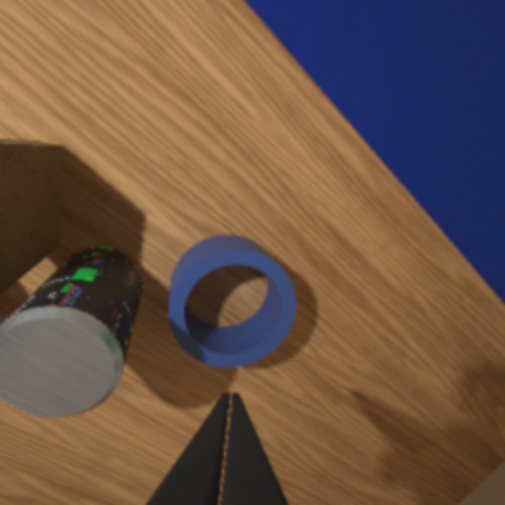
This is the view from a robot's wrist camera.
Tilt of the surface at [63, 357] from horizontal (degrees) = 0
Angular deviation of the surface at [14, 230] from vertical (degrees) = 0
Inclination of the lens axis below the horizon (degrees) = 70
